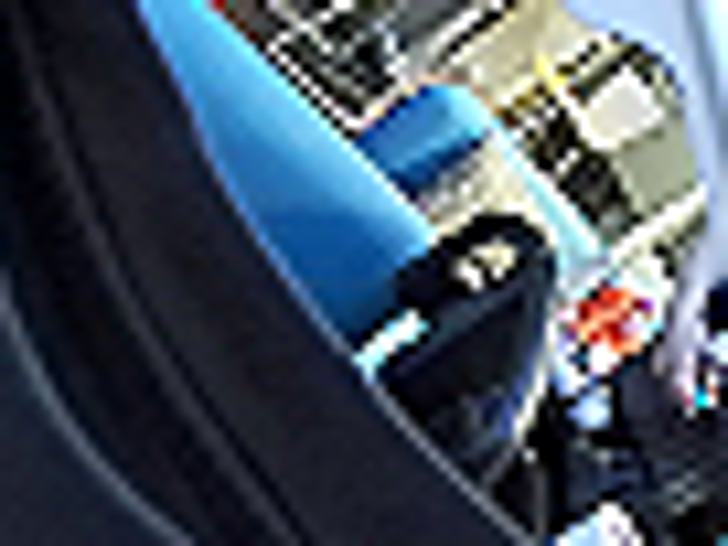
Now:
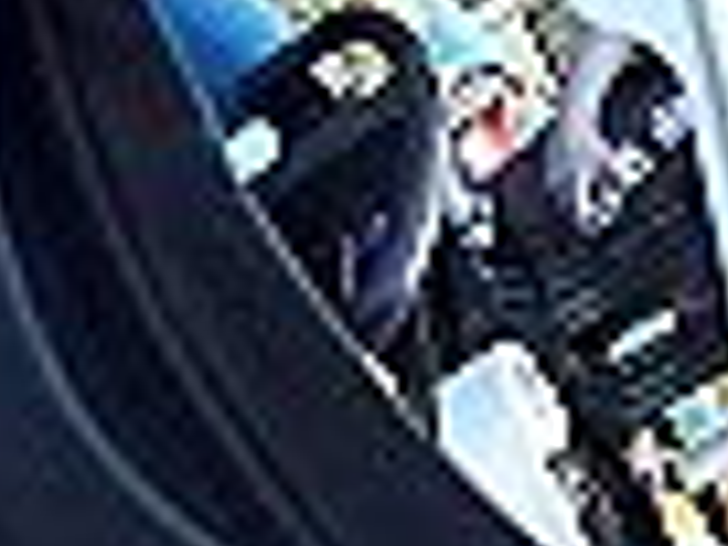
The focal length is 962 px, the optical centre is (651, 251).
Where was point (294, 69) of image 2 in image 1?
[439, 269]
